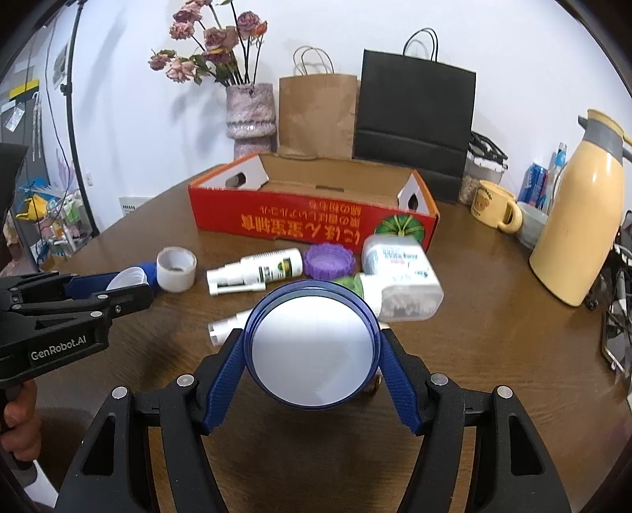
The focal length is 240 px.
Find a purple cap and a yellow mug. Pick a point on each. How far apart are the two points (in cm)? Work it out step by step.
Purple cap: at (326, 261), depth ≈ 25.0 cm
Yellow mug: at (494, 207), depth ≈ 38.0 cm
Gap in the image plane ≈ 37.5 cm
Depth gap = 38.0 - 25.0 = 13.0 cm
Straight-line distance = sqrt(gap in the image plane^2 + depth gap^2) = sqrt(37.5^2 + 13.0^2) = 39.7 cm
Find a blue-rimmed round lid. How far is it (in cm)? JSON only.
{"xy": [312, 334], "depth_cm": 11.6}
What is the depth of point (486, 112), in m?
0.405
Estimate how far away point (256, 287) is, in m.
0.235
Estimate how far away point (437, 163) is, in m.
0.444
